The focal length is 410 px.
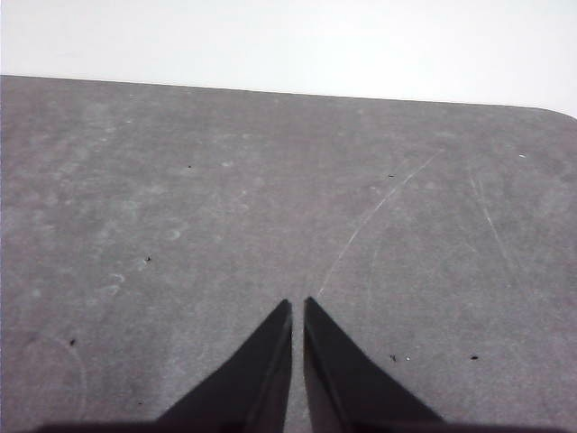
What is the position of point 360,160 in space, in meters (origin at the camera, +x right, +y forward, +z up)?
(0.079, 0.498, 0.068)

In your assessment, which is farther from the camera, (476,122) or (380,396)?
(476,122)

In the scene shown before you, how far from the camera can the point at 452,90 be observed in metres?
0.698

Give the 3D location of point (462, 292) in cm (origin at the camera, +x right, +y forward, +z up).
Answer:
(12.7, 31.2, -5.9)

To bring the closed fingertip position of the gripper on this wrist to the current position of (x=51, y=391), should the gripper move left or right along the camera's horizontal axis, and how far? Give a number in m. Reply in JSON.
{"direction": "left", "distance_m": 0.133}

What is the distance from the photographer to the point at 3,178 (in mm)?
397

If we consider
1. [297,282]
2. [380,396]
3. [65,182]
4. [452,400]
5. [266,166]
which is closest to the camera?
[380,396]

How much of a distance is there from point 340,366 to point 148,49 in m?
0.684

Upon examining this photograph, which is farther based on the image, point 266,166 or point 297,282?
point 266,166

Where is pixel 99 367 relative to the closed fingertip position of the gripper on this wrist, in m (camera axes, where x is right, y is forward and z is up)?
(-0.113, 0.111, -0.058)

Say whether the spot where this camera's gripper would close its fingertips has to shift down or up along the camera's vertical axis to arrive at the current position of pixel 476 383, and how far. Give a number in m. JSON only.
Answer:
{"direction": "down", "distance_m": 0.072}

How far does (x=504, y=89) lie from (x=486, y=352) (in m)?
0.574

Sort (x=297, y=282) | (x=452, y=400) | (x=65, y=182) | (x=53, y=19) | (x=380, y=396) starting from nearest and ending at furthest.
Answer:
(x=380, y=396) < (x=452, y=400) < (x=297, y=282) < (x=65, y=182) < (x=53, y=19)

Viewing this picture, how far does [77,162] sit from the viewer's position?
1.424 ft

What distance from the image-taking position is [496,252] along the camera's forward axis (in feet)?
1.183

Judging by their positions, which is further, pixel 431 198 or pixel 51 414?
pixel 431 198

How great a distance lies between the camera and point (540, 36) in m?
0.641

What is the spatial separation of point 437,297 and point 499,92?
535mm

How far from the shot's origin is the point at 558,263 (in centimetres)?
35.2

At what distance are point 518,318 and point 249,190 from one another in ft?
0.855

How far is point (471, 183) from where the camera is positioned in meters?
0.466

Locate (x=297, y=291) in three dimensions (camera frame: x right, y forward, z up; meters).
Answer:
(0.002, 0.299, -0.056)

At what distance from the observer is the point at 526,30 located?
2.086ft

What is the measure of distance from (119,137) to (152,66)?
0.743 feet

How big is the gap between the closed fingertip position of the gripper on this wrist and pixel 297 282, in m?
0.185

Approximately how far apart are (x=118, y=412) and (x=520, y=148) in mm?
576

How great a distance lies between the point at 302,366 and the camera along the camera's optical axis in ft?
0.809
